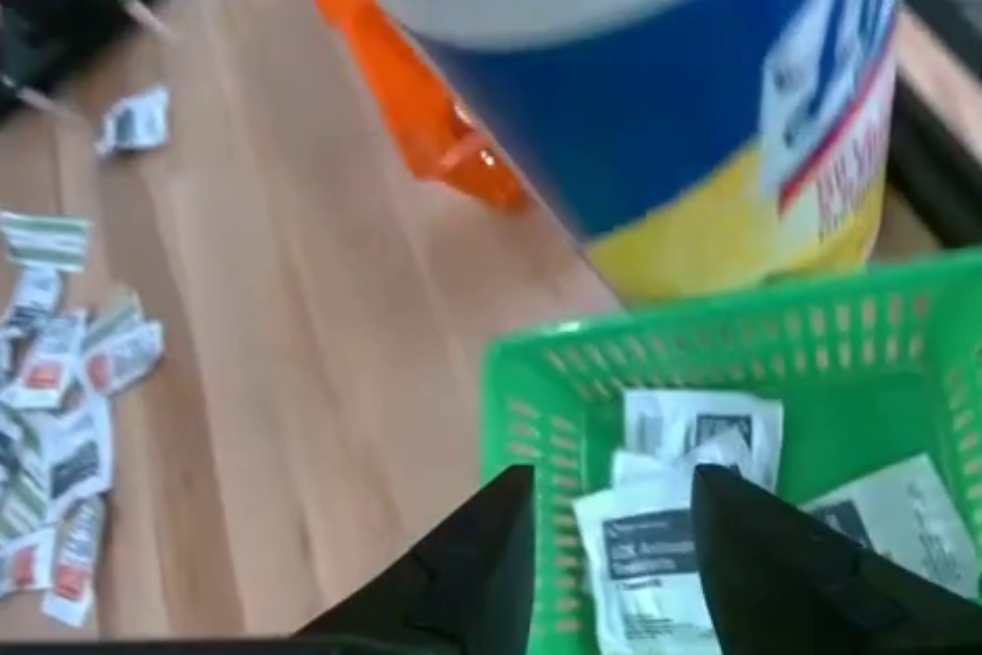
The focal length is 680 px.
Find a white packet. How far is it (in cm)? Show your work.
Pixel: (678, 418)
Endpoints: (624, 406), (779, 445)
Apparent size = √((779 - 624)² + (445 - 406)²) = 160 px
Physical size ≈ 5.4 cm
Distance from the camera = focal length × physical size / apparent size = 680 × 5.4 / 160 = 23.0 cm
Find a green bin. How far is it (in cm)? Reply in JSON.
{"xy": [891, 349], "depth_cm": 21.2}
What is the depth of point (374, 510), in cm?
28.6
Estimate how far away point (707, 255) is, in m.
0.178
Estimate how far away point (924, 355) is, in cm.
21.2
